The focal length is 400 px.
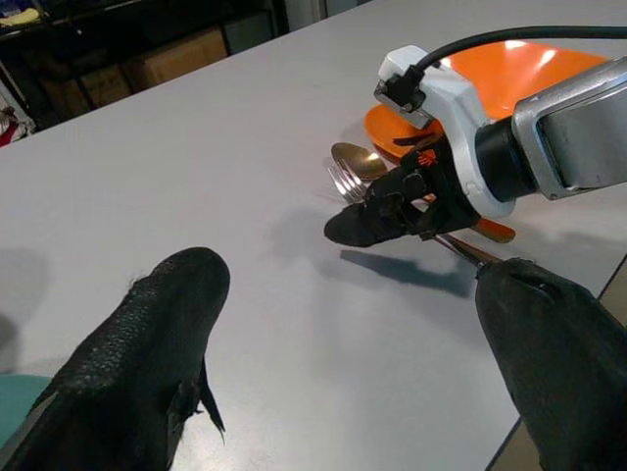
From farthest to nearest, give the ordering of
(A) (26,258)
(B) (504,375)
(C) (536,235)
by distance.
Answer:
(A) (26,258)
(C) (536,235)
(B) (504,375)

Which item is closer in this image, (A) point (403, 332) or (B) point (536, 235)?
(A) point (403, 332)

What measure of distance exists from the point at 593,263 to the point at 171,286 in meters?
0.30

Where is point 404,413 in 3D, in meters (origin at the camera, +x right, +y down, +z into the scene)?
(0.046, 0.098, 0.221)

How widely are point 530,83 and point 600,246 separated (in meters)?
0.21

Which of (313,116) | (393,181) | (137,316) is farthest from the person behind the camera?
(313,116)

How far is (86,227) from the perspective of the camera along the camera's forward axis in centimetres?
39.9

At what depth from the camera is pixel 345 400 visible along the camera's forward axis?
231 mm

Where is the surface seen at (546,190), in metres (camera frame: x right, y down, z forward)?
(0.110, -0.022, 0.196)

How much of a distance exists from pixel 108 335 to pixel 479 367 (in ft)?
0.72

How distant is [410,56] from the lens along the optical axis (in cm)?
21.2

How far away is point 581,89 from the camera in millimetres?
173

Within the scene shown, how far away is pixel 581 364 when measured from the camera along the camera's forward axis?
2.61 inches

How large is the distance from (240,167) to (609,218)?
344 millimetres

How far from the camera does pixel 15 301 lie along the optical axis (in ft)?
1.09

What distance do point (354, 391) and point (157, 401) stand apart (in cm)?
18.7

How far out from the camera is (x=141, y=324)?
0.07m

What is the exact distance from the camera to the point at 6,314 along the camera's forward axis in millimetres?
322

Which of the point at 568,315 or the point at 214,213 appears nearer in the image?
the point at 568,315

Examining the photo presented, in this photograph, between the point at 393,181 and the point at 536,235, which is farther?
the point at 536,235

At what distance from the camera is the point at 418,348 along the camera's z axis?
248 millimetres

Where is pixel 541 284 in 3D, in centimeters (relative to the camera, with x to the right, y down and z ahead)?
(4.4, 1.0, 8.0)

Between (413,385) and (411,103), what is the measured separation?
0.16 metres
